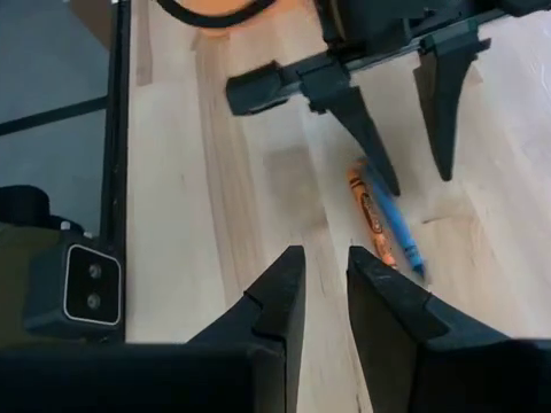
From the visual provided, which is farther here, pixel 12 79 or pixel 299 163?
pixel 12 79

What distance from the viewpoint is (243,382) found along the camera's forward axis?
0.035 metres

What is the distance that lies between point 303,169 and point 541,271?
15.6cm

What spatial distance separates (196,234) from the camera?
25.9cm

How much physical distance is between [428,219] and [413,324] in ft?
0.584

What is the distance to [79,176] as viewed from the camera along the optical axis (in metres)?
1.394

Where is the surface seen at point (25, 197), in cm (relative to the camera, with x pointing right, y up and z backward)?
(-38.2, 1.3, -59.3)

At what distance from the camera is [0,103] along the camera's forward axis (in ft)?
5.483

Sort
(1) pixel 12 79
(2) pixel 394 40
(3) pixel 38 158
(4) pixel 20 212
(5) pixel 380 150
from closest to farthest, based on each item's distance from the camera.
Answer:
(2) pixel 394 40 → (5) pixel 380 150 → (4) pixel 20 212 → (3) pixel 38 158 → (1) pixel 12 79

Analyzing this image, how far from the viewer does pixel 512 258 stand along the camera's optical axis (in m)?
0.206

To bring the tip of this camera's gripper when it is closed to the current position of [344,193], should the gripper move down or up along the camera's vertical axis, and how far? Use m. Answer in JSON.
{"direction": "up", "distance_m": 0.027}

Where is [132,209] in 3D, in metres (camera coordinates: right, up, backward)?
(-0.104, -0.002, -0.279)

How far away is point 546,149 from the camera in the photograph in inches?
8.94

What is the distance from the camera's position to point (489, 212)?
0.719 feet

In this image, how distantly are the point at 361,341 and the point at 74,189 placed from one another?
4.855 ft

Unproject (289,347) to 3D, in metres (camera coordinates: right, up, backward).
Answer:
(0.002, -0.023, -0.062)

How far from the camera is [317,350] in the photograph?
0.210m

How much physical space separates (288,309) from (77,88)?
71.43 inches

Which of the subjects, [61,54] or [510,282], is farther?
[61,54]

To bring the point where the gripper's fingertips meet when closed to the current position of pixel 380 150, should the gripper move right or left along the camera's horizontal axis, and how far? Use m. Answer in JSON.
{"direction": "right", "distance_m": 0.045}

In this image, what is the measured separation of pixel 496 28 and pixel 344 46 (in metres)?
0.157

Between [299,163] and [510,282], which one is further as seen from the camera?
[299,163]

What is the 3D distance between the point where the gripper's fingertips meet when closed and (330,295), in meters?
0.119

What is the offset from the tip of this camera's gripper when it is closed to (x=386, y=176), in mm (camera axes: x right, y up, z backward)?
(50, 36, -115)

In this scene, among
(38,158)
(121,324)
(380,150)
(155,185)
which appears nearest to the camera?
(380,150)

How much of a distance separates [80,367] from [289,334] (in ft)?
0.115

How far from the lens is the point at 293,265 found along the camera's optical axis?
0.298 feet
